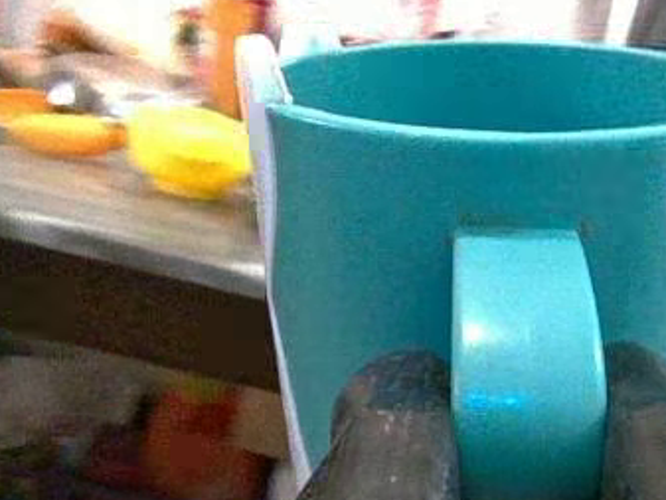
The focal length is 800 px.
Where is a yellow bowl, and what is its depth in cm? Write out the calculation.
Position in the image: (192, 149)
Edges: (189, 107), (189, 196)
Size in pixels = 196 - 107 = 89 px
Physical size ≈ 6.8 cm
Depth = focal length * physical size / size in pixels = 800 * 6.8 / 89 = 61.1 cm
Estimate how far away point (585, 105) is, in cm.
15.5
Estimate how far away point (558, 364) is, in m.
0.08
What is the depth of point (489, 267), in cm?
8.5
